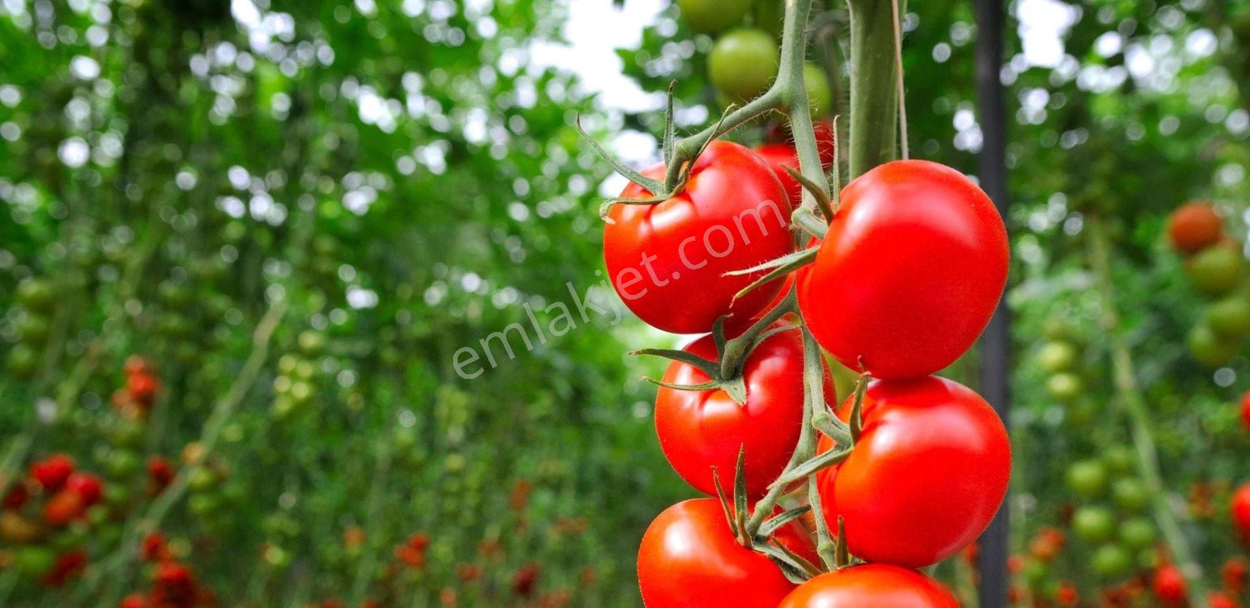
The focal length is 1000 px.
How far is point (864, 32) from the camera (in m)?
0.322
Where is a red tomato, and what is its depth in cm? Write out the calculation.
Position in the image: (906, 271)
Opposite edges: (851, 368), (961, 176)
Apparent span = sqrt((961 - 851)^2 + (368 - 176)^2) = 221 px
True span ≈ 6.6 cm
Depth = focal length * true span / apparent span = 1000 * 6.6 / 221 = 29.9 cm
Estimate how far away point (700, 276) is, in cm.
34.3
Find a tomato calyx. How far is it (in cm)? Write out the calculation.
Position in the image: (728, 353)
Opposite edges: (660, 385), (795, 308)
Apparent span = sqrt((795 - 660)^2 + (385 - 308)^2) = 155 px
True span ≈ 5.3 cm
Depth = focal length * true span / apparent span = 1000 * 5.3 / 155 = 34.2 cm
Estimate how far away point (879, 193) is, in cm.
29.4
